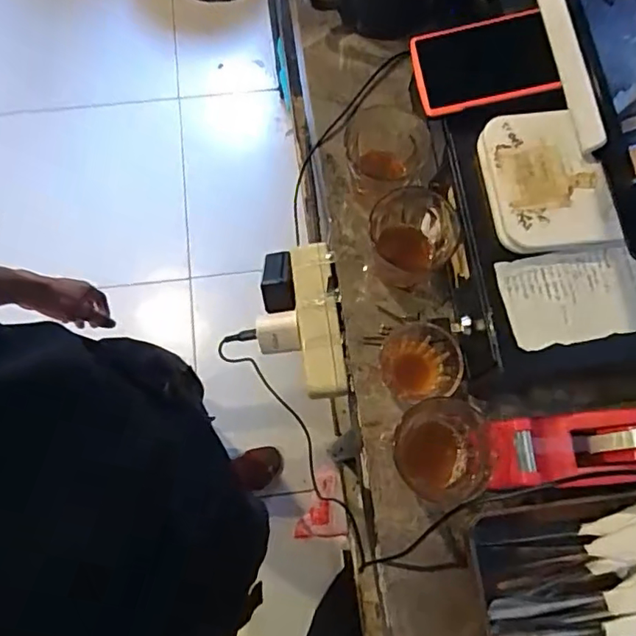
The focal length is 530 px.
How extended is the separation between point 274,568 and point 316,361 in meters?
0.900

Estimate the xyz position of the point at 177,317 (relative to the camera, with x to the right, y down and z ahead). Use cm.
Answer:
(-39.4, -0.1, 150.3)

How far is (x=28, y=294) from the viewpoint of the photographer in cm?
62.0

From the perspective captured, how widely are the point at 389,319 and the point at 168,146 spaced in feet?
4.336

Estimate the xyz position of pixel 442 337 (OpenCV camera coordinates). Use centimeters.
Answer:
(10.7, 1.7, 45.7)

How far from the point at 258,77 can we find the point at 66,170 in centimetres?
65.3

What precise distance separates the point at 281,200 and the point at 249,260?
20.9 cm

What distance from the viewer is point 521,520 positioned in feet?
1.523

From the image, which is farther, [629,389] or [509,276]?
[629,389]

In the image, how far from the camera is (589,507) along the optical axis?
0.457 m

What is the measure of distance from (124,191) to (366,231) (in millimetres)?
1318

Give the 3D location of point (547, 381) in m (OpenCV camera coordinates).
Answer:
(0.209, 0.058, 0.487)

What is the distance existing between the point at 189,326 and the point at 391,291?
3.536 ft

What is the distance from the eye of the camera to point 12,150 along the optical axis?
1.593 metres

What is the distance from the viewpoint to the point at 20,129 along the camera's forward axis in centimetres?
158.9

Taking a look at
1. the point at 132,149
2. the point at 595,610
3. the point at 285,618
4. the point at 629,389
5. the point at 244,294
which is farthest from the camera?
the point at 132,149

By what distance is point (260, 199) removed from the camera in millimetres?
1661

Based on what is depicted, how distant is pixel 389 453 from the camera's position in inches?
18.73

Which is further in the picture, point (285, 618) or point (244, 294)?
point (244, 294)

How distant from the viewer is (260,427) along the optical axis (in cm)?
135.4

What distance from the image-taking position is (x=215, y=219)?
166.2 cm

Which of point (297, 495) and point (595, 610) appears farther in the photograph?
point (297, 495)

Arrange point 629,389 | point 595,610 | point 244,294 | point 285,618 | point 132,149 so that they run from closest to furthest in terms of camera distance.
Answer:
point 595,610 < point 629,389 < point 285,618 < point 244,294 < point 132,149
